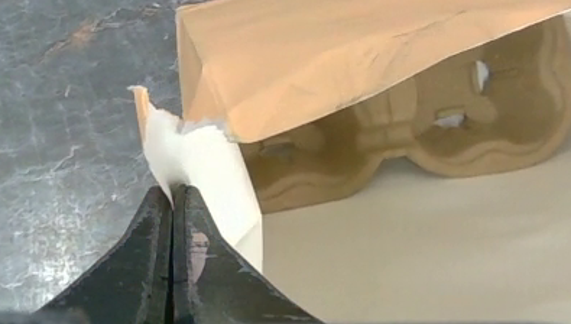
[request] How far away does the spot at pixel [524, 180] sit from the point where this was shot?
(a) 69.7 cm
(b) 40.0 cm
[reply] b
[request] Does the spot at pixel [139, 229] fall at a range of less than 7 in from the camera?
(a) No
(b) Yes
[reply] b
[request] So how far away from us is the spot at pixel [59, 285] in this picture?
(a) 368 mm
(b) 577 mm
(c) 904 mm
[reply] a
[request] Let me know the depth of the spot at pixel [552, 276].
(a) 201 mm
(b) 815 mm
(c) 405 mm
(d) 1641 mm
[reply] c
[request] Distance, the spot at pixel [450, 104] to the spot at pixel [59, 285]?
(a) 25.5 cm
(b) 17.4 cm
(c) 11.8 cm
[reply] a
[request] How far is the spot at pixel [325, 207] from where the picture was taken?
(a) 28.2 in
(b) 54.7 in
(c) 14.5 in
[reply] c
